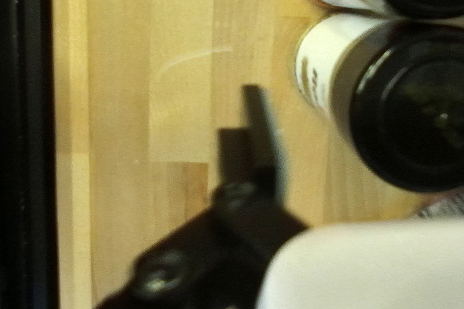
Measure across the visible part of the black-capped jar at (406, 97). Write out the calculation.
Real size ≈ 4.3 cm
Edges: (396, 185), (415, 22)
Size in the image = sqrt((415 - 396)^2 + (185 - 22)^2) = 164 px
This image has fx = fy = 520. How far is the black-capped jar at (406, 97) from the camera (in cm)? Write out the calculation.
Distance from the camera = focal length * real size / size in the image = 520 * 4.3 / 164 = 13.6 cm
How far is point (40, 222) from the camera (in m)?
0.252
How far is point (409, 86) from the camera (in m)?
0.133
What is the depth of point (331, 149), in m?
0.246
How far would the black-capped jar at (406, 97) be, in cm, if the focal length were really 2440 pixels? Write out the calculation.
Distance from the camera = focal length * real size / size in the image = 2440 * 4.3 / 164 = 64.0 cm
